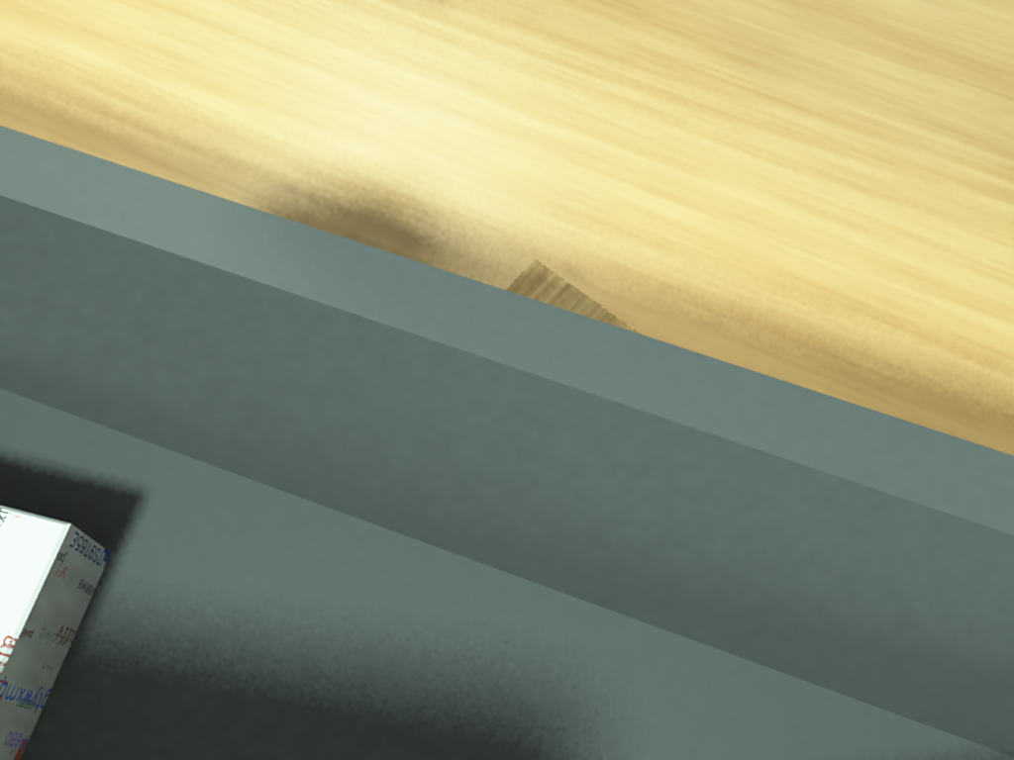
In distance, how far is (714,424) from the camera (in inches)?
5.06

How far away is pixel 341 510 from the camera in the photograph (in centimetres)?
24.0

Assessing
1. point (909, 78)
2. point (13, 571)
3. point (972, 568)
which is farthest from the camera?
point (909, 78)

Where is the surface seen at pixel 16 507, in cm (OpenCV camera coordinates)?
(-12.6, 3.3, 24.0)

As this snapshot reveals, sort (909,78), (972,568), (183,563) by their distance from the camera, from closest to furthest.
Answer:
(972,568)
(183,563)
(909,78)

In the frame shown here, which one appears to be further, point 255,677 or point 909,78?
point 909,78

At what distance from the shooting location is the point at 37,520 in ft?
0.693

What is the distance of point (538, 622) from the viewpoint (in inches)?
9.12

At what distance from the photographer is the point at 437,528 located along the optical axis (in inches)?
8.78

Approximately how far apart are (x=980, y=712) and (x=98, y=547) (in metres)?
0.204

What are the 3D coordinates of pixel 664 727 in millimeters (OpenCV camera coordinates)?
(37, 83, 222)

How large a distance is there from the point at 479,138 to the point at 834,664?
18.6 cm

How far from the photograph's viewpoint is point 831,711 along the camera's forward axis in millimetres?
225

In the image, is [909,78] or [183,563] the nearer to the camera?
[183,563]

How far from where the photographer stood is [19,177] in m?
0.142

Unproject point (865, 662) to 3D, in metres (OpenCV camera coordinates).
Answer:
(0.075, 0.059, 0.196)

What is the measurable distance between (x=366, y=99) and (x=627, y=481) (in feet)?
0.643

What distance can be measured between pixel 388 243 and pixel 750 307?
0.357 feet

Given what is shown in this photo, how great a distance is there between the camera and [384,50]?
313 mm

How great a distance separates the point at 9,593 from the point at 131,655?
0.034 metres

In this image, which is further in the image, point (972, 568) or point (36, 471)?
point (36, 471)

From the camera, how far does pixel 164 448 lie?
248mm
